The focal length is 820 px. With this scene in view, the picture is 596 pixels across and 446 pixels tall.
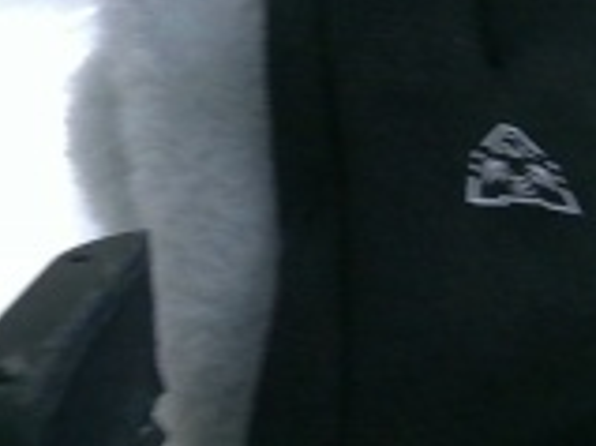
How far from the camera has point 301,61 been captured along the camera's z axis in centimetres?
14.0

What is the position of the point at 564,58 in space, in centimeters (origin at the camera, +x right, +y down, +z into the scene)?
(4.6, -2.8, 13.7)

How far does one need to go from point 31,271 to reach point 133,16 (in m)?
0.068

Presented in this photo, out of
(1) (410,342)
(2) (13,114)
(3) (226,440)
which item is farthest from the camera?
(2) (13,114)

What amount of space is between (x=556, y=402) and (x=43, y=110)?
0.531 feet

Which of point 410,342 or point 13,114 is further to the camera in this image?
point 13,114

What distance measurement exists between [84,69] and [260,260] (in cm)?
7.5

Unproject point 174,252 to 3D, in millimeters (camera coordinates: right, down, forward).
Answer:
(-28, 7, 188)

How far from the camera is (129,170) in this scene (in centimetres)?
20.5

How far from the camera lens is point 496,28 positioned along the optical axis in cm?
14.1

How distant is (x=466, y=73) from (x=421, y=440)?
0.212ft

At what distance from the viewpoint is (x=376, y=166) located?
0.385 ft

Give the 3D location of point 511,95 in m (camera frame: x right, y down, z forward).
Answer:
(0.034, -0.020, 0.129)

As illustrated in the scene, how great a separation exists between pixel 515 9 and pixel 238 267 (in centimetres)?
8.1

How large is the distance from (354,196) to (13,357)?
0.186 ft

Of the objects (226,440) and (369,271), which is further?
(226,440)

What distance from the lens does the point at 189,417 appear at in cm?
18.0

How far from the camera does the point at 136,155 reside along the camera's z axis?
200mm

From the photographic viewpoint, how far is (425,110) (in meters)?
0.125

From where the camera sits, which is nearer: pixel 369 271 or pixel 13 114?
pixel 369 271

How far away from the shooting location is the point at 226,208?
18.8 centimetres

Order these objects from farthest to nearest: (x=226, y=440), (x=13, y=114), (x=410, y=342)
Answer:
(x=13, y=114), (x=226, y=440), (x=410, y=342)

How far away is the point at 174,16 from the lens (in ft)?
0.666
